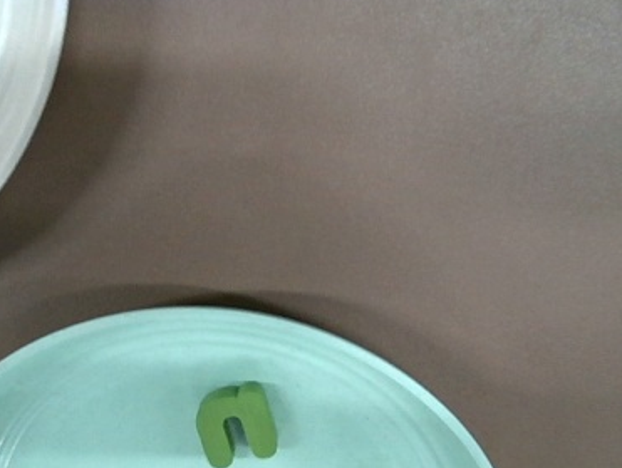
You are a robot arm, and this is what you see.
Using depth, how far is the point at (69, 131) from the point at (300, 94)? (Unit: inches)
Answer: about 2.7 in
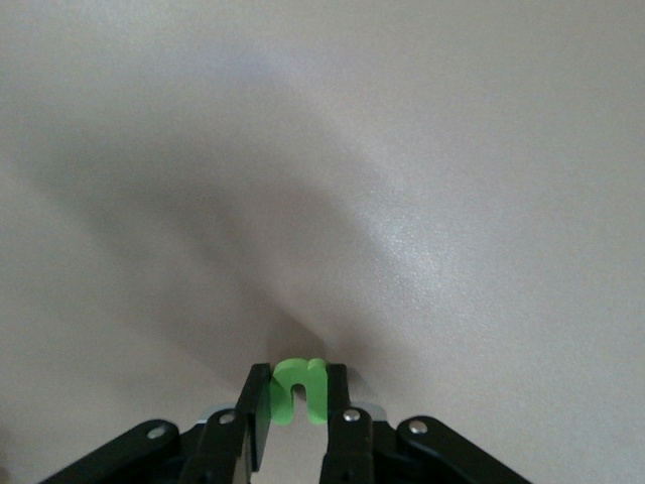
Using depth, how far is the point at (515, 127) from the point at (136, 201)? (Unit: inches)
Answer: about 6.0 in
